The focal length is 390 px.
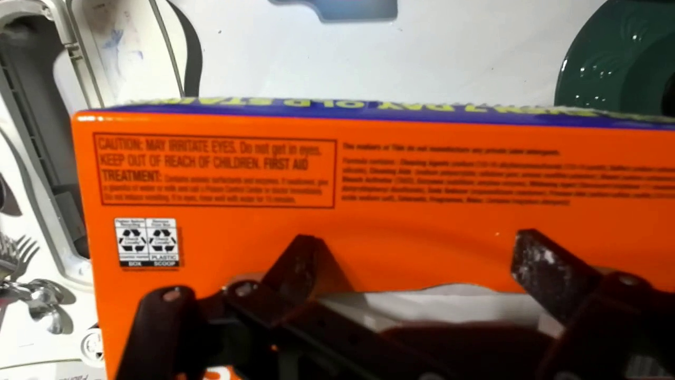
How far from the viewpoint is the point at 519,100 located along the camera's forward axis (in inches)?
16.25

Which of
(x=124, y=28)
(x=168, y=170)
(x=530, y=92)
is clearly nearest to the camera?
(x=168, y=170)

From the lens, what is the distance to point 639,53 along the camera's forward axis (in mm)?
396

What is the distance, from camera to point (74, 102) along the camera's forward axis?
0.424m

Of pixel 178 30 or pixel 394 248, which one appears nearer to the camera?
pixel 394 248

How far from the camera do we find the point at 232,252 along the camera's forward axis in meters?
0.153

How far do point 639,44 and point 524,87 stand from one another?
0.117 meters

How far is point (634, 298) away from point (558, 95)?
0.362 metres

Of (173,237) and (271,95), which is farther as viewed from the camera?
(271,95)

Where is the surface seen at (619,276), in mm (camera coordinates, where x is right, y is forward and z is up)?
(83, 115, -25)

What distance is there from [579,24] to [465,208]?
36.3cm

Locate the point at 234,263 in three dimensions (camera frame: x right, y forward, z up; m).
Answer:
(-0.042, 0.155, -0.028)

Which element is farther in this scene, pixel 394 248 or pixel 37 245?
pixel 37 245

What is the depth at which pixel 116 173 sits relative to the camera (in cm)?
14.1

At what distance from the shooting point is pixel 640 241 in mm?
161

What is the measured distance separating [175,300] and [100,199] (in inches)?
2.57

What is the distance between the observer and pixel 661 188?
15.4 cm

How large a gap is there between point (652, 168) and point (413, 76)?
28.3 cm

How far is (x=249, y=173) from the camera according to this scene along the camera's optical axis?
0.143 metres

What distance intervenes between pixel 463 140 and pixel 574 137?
1.65 inches

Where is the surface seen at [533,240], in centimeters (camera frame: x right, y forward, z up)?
(7.2, 14.4, -1.8)

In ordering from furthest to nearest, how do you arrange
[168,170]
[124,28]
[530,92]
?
[530,92]
[124,28]
[168,170]

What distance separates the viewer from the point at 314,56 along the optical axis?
15.82 inches
